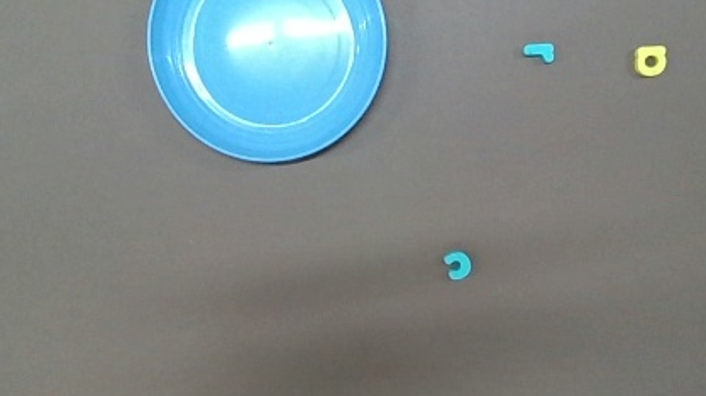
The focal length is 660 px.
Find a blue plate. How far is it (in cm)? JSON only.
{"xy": [264, 27], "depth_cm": 55.1}
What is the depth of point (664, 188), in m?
0.574
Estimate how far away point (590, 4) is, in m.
0.554
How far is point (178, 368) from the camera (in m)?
0.599
